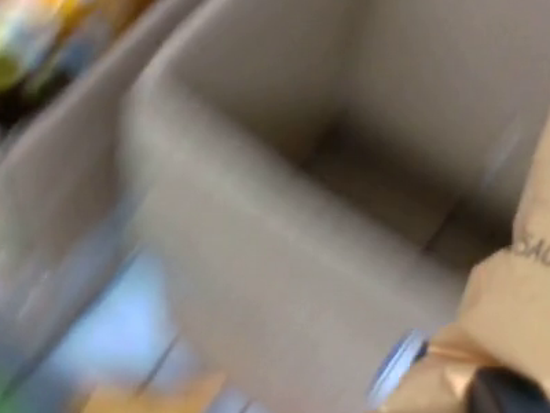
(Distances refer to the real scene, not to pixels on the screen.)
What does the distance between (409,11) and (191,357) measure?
7.76 inches

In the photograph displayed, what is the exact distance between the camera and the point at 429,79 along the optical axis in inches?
16.10

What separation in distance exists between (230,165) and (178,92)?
49 millimetres

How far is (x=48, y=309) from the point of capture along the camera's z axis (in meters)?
0.401

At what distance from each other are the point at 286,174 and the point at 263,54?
124 millimetres

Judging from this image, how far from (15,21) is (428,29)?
183mm

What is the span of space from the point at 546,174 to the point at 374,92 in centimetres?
33.7

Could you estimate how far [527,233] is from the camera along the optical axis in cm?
11.2

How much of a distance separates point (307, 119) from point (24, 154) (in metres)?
0.181

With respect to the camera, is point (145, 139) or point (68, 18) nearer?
point (145, 139)

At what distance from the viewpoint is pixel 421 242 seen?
1.509ft

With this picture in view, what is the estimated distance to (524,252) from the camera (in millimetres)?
112

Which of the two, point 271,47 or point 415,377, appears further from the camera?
point 271,47

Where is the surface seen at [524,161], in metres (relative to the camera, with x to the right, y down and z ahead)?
(0.121, -0.022, 0.416)

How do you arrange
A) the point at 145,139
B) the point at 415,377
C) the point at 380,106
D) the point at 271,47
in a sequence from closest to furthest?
the point at 415,377 → the point at 145,139 → the point at 271,47 → the point at 380,106

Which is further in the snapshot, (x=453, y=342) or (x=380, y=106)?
(x=380, y=106)

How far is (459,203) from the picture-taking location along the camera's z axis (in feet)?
1.529

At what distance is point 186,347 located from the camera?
1.373 ft

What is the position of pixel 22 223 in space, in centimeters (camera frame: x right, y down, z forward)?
(-10.0, 0.7, 32.7)

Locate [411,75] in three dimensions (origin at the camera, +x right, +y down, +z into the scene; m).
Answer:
(0.066, -0.064, 0.414)

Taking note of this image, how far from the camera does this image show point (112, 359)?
420mm

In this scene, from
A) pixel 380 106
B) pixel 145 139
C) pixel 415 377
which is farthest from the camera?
pixel 380 106

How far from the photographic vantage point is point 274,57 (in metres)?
0.357
